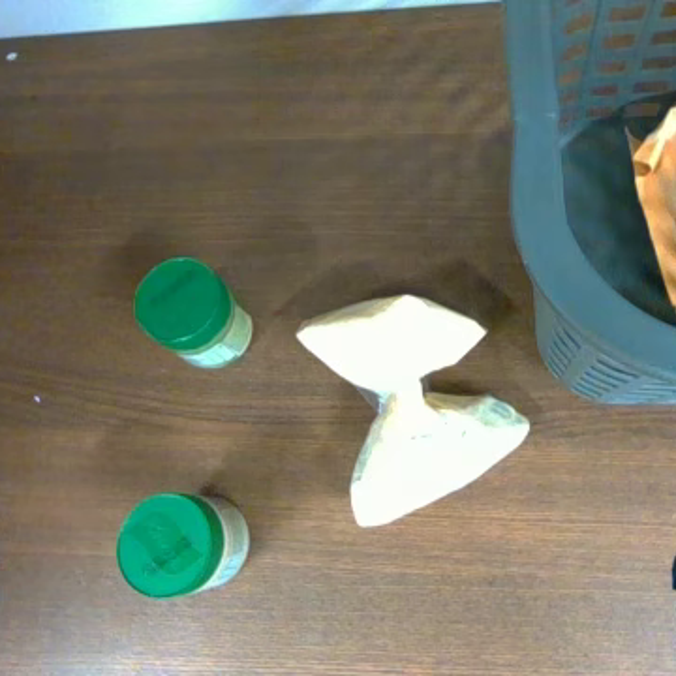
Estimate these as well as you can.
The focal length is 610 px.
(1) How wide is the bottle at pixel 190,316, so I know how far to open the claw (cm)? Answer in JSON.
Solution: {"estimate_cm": 6.0}
